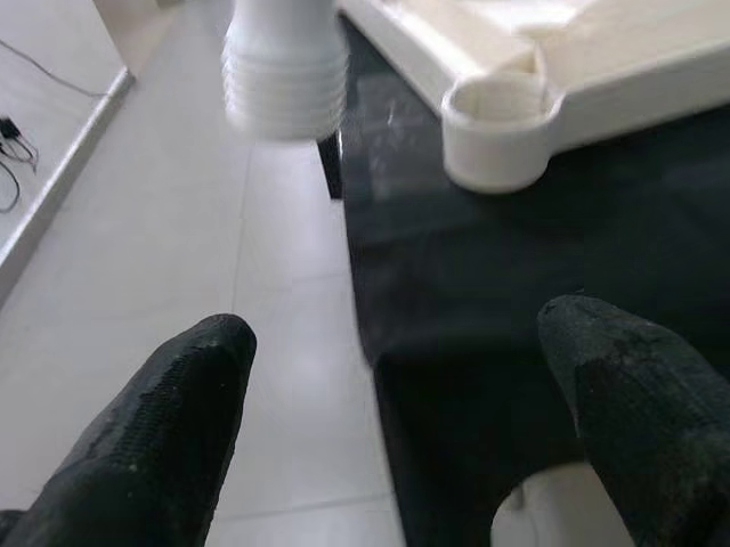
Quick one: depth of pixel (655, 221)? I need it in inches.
Maybe 9.2 in.
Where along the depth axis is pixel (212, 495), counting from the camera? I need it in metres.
I'd estimate 0.073 m.
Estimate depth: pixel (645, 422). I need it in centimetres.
Estimated at 6.5 cm.
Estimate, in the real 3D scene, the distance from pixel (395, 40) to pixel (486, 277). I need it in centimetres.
My estimate is 23.6 cm.
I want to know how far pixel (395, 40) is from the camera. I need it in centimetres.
It's 36.4 cm away.
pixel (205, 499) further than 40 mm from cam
yes
